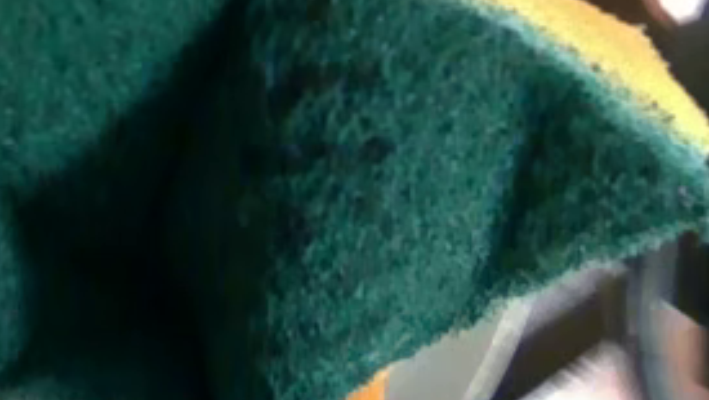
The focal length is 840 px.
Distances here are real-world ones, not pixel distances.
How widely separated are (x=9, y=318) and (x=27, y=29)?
2.6 centimetres

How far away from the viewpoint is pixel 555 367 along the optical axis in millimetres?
292

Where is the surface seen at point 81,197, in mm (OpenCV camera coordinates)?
(-22, 0, 66)

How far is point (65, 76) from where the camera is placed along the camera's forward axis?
59 millimetres

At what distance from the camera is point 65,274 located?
0.070m

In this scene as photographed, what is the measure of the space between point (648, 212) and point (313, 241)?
0.084 feet

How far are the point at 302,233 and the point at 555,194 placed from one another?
20 millimetres

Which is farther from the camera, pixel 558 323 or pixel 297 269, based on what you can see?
pixel 558 323

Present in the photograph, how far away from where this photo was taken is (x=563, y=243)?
0.222 feet

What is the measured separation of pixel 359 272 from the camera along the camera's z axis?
0.217 ft

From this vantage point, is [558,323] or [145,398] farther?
[558,323]

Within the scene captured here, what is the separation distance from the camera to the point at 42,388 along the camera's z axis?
0.070 m

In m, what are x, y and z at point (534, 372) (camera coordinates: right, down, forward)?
(0.058, 0.056, 0.288)

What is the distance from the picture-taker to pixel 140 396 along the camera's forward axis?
0.233 ft

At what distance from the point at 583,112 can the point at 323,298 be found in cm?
2.4

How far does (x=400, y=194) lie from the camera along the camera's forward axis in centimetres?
6.4

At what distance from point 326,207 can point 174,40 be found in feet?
0.055

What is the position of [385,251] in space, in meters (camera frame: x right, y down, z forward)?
(0.002, 0.004, 0.066)

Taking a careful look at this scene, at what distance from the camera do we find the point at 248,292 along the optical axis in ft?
0.219
